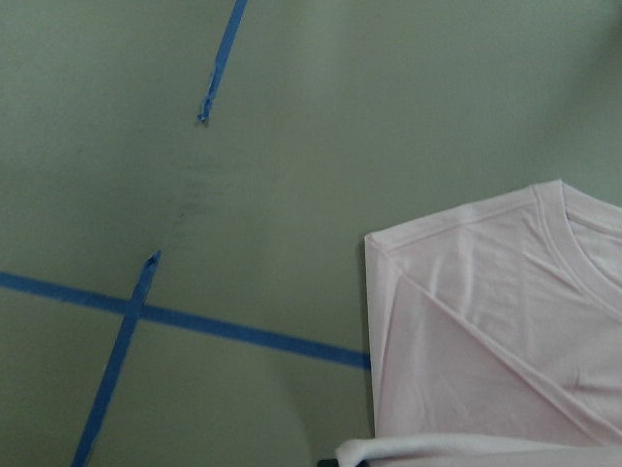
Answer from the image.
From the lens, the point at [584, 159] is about 0.363 meters away.
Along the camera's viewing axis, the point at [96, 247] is 0.325 meters out.
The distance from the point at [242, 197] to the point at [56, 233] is 0.131 meters.
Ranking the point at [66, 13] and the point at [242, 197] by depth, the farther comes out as the point at [66, 13].
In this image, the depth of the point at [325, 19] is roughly 0.405 meters.
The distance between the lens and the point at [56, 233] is 0.328 meters.
